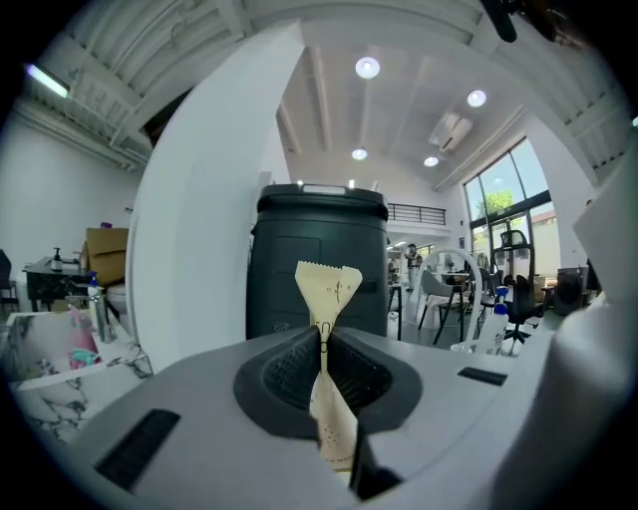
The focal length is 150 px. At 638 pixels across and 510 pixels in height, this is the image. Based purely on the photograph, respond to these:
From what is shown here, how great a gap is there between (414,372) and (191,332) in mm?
361

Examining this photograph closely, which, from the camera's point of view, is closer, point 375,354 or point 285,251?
point 375,354

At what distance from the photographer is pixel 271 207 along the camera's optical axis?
1.684ft

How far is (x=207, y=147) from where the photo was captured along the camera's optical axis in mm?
233

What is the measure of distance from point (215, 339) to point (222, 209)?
1.022ft

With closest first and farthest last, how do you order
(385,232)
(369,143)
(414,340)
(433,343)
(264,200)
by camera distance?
(264,200) → (385,232) → (433,343) → (414,340) → (369,143)

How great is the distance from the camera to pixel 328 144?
5073 millimetres

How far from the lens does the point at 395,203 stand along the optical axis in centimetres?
546.1

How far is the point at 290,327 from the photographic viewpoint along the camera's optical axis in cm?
46.4

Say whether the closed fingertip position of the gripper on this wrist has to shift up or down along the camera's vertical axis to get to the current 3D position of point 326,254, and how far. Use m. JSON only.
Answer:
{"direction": "up", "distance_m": 0.047}

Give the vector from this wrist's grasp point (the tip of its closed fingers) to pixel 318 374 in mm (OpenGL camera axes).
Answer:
(-10, -42, 11)

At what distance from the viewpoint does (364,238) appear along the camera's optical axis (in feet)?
1.653

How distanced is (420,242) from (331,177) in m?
4.453

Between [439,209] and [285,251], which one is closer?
[285,251]

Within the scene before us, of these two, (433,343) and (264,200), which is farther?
(433,343)

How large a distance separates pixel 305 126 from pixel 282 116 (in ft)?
3.005

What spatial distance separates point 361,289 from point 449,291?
1393 mm

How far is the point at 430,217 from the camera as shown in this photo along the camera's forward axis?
5.346 m

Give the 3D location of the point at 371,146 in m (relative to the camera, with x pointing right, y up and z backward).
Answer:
(1.912, 4.061, -4.923)

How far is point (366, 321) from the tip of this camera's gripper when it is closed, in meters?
0.435

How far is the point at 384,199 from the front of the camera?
479mm

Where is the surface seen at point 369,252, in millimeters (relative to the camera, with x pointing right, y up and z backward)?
(164, 0, -502)

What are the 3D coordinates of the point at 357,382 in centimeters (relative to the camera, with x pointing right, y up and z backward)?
(2.1, -7.7, -7.0)

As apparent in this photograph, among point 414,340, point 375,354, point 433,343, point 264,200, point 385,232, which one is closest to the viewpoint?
point 375,354

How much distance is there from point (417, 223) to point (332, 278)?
6.615 metres

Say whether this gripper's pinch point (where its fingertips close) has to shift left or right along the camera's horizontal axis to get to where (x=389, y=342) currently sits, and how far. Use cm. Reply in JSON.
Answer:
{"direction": "right", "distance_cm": 3.1}

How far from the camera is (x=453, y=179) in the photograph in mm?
4357
